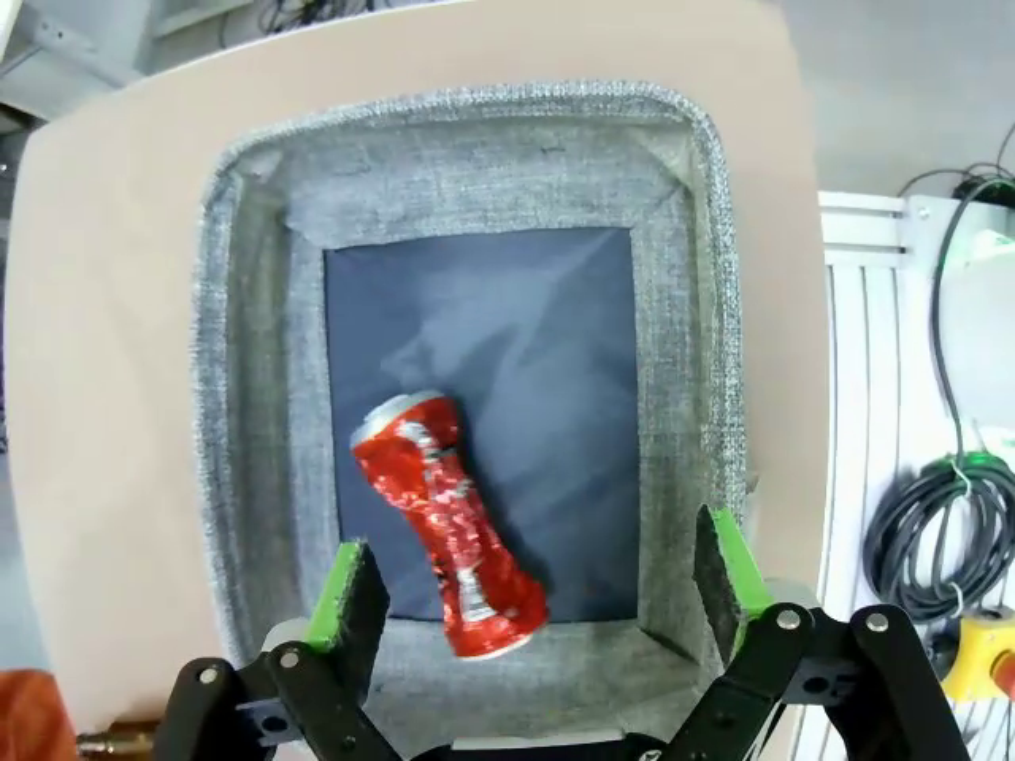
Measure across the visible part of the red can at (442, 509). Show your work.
Real size ~ 12.3 cm
Edges: (390, 399), (508, 648)
Size in pixels = sqrt((508 - 390)**2 + (648 - 399)**2) = 276 px
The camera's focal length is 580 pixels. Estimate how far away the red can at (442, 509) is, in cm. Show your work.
Depth = focal length * real size / size in pixels = 580 * 12.3 / 276 = 25.8 cm
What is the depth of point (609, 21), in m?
0.278
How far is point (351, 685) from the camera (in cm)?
10.3
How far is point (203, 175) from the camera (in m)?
0.315
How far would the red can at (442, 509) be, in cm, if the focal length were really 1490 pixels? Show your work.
Depth = focal length * real size / size in pixels = 1490 * 12.3 / 276 = 66.4 cm
